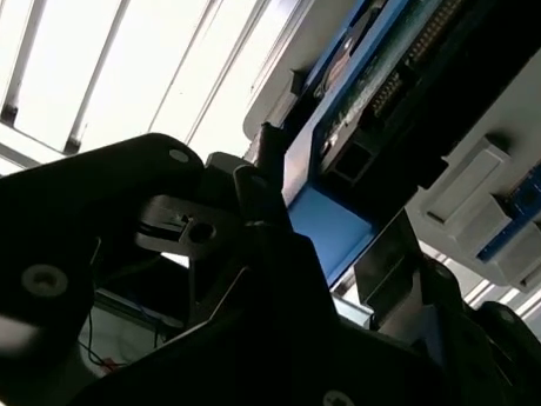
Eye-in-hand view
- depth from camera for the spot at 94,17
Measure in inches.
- Around 9.8 in.
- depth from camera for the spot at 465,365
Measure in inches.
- Around 3.2 in.
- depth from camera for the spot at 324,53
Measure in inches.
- Around 9.3 in.
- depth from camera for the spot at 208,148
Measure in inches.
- Around 11.1 in.
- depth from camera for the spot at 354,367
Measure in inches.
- Around 2.9 in.
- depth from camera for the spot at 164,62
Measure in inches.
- Around 10.2 in.
